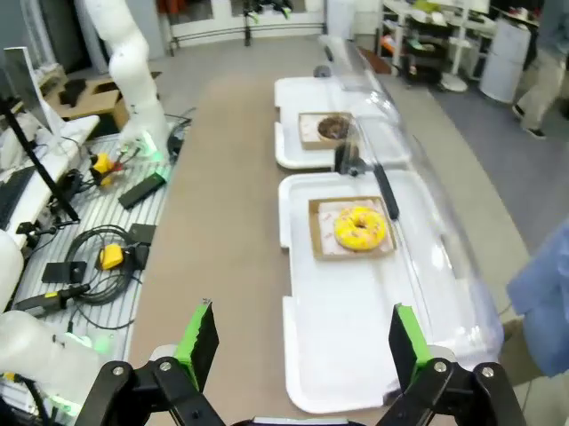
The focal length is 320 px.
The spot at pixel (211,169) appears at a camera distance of 73 cm.
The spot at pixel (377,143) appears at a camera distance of 47 cm.
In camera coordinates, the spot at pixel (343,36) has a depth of 356 cm.
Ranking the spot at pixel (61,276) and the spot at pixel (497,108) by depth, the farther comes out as the spot at pixel (497,108).
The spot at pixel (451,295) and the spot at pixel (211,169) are 59 cm apart.
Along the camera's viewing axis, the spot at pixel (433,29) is 249 cm out.
